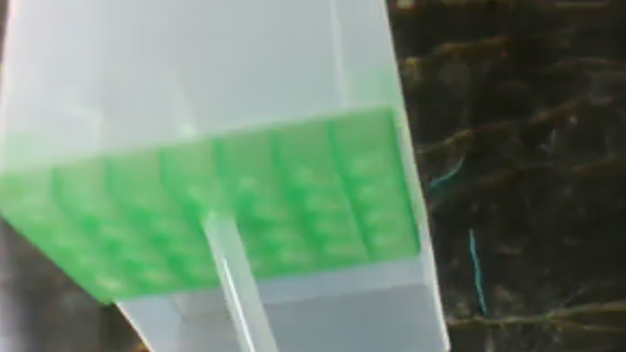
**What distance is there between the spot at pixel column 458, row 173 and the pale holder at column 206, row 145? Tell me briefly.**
Approximately 6.9 inches.

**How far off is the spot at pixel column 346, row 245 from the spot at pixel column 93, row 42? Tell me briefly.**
Approximately 4.1 inches.

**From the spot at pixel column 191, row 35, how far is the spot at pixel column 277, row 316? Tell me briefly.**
Roughly 7.4 inches in a straight line.

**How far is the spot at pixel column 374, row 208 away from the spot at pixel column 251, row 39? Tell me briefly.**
Estimated: 2.6 inches.

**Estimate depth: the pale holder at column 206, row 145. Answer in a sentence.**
It's 11.0 inches away.

